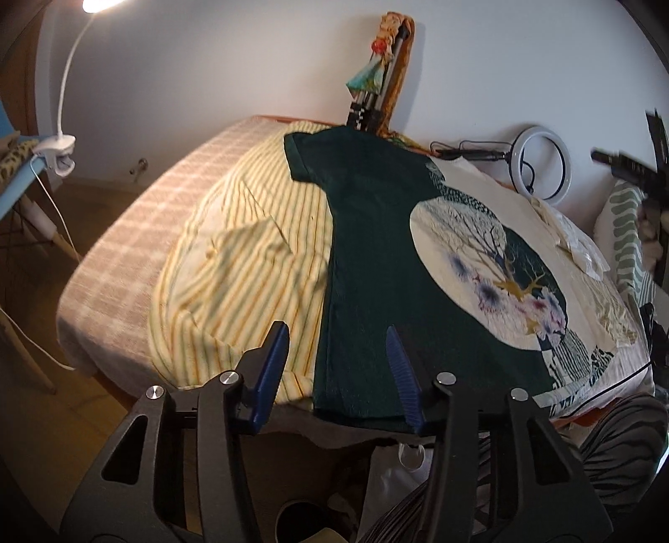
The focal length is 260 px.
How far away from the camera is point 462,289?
0.781ft

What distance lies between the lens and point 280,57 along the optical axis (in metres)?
0.467

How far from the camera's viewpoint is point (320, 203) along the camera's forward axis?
300 millimetres

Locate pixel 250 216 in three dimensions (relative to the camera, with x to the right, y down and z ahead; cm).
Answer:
(-8.8, -5.3, 25.5)

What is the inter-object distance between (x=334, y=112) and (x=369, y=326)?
0.582m

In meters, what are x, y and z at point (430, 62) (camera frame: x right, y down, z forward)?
(0.230, -0.495, 0.445)

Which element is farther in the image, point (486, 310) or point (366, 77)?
point (366, 77)

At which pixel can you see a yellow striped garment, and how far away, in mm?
(234, 267), 203 mm

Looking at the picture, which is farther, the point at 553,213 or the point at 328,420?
the point at 553,213

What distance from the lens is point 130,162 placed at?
66.8 centimetres

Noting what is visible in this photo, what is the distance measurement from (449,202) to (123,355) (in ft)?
1.482

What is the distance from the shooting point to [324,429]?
15.5cm

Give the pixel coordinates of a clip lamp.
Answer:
[63,142]

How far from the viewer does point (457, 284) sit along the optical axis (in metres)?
0.242

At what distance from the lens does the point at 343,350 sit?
0.560 feet

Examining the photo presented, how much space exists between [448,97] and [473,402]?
690 millimetres

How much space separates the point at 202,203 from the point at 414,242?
24.3 cm

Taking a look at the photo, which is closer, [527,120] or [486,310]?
[486,310]

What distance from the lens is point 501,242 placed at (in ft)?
1.102
